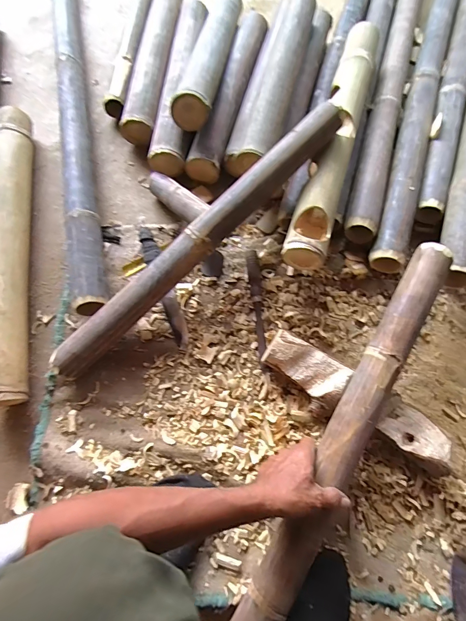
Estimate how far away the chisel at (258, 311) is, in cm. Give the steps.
Edge pixels: (250, 250), (264, 353)
True span ≈ 19.9 cm
Apparent span = √((264 − 250)² + (353 − 250)²) = 104 px
Focal length ≈ 350 px
Depth = focal length × true span ÷ apparent span = 350 × 19.9 ÷ 104 = 67.0 cm
